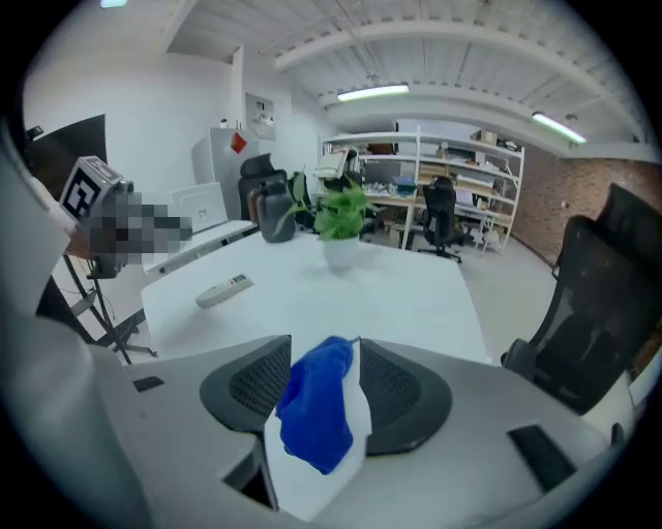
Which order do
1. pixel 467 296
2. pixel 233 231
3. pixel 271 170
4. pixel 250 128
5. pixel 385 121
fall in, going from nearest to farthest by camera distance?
pixel 467 296
pixel 233 231
pixel 271 170
pixel 250 128
pixel 385 121

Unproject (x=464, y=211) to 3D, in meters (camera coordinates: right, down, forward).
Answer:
(2.302, -0.858, 2.033)

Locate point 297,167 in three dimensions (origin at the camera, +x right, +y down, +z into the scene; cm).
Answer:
(-48.3, -159.1, 236.7)

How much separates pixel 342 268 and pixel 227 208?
1347mm

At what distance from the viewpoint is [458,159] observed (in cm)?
185.5

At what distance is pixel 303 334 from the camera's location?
9.17 inches

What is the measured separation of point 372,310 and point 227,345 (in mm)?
254

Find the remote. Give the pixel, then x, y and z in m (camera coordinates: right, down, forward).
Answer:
(224,291), at (-0.216, 0.062, 0.299)

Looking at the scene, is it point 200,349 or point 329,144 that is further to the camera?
point 329,144

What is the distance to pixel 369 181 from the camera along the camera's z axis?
2.426 meters

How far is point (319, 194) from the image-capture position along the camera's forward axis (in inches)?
111.41

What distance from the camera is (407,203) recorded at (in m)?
1.794

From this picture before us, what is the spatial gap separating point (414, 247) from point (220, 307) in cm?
250.9

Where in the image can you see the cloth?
[310, 413]

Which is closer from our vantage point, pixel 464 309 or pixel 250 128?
pixel 464 309

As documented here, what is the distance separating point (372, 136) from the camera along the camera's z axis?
233.4cm

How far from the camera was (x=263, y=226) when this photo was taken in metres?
0.540

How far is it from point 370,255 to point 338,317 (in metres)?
0.255

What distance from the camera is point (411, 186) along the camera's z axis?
6.369 feet
